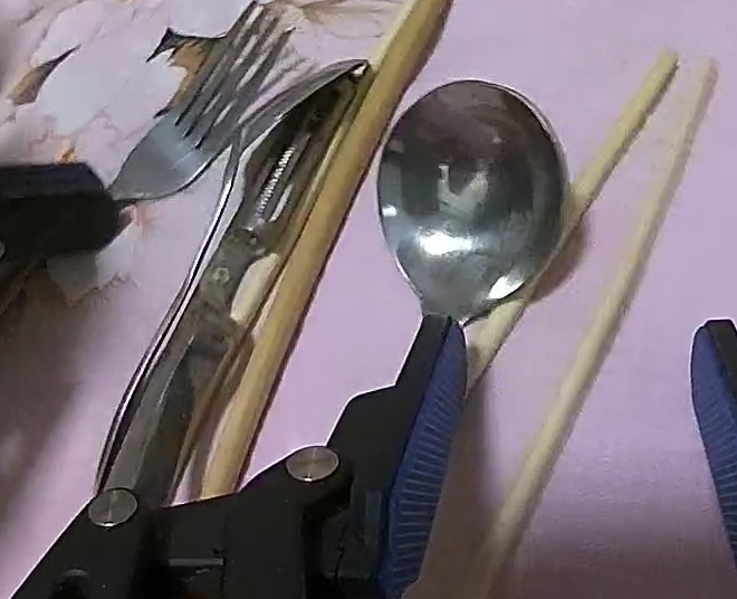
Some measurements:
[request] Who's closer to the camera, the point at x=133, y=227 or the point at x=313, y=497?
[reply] the point at x=313, y=497
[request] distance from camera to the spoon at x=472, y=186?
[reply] ~5.0 inches
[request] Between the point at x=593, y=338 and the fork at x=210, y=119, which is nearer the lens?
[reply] the point at x=593, y=338
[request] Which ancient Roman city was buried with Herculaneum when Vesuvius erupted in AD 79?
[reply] Pompeii
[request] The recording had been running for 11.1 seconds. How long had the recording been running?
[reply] 11.1 seconds
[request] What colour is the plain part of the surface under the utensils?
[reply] The surface is pinkish purple.
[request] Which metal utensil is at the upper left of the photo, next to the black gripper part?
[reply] A fork
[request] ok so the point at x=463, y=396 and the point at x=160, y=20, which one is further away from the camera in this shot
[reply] the point at x=160, y=20
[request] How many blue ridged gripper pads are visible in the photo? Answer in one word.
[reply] Two
